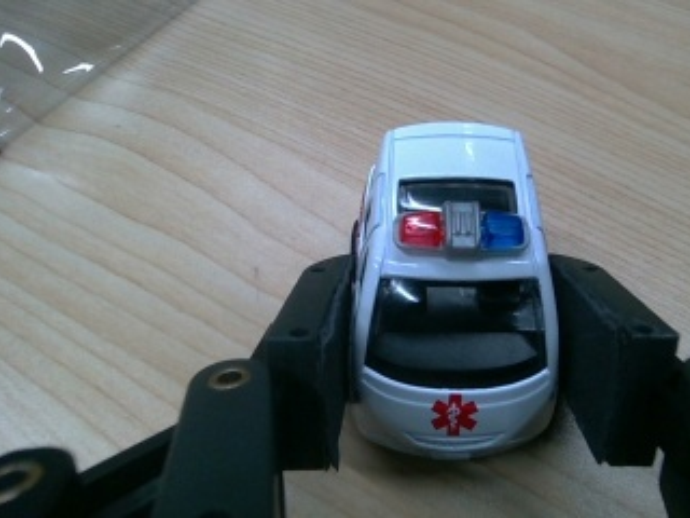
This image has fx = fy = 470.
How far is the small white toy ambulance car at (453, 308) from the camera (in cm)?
8.6
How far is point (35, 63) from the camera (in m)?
0.164
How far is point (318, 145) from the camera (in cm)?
14.4
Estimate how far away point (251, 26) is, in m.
0.177
